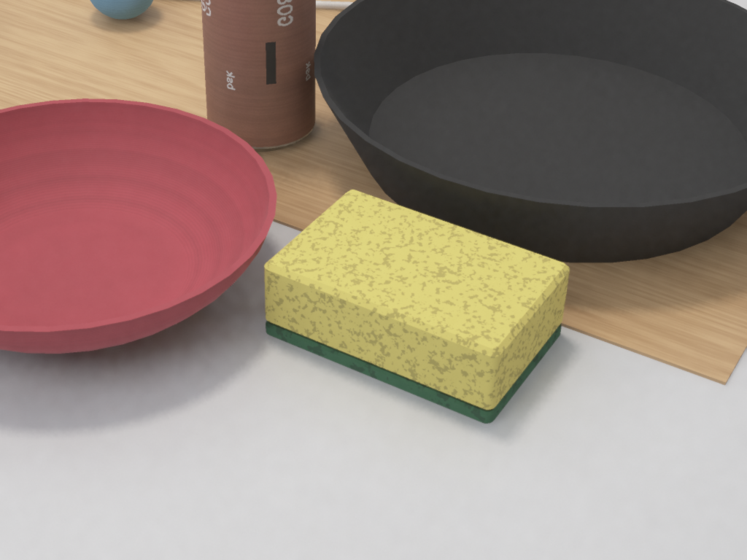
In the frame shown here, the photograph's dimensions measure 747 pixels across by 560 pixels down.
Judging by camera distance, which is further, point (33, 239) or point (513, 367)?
point (33, 239)

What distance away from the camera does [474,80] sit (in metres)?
0.704

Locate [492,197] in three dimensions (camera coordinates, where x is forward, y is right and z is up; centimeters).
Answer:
(54.5, 4.8, 3.4)

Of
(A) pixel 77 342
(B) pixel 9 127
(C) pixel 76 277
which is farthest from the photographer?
(B) pixel 9 127

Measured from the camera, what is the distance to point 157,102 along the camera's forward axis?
683 mm

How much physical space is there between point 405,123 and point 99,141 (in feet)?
0.498

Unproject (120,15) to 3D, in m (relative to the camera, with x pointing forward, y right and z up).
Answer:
(0.744, -0.140, 0.146)

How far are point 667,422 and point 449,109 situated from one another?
0.234 metres

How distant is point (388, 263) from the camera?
52.0 centimetres

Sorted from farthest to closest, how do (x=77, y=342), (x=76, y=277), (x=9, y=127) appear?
(x=9, y=127), (x=76, y=277), (x=77, y=342)

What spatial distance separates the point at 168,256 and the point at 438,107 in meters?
0.178

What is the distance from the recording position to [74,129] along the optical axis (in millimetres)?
608

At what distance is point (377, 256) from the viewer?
52.4 centimetres

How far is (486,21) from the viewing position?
0.725 metres

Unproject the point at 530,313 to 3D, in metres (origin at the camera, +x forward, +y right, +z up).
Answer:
(0.499, 0.058, -0.013)

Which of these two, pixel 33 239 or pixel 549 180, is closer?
pixel 33 239

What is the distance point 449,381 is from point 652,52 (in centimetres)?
29.5

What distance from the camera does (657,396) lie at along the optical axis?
0.516 meters

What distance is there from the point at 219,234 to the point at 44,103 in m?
0.106

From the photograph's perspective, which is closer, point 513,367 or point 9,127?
point 513,367

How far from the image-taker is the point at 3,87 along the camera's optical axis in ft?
2.266

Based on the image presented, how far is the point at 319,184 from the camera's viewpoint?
627 mm

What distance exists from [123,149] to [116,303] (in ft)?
0.307
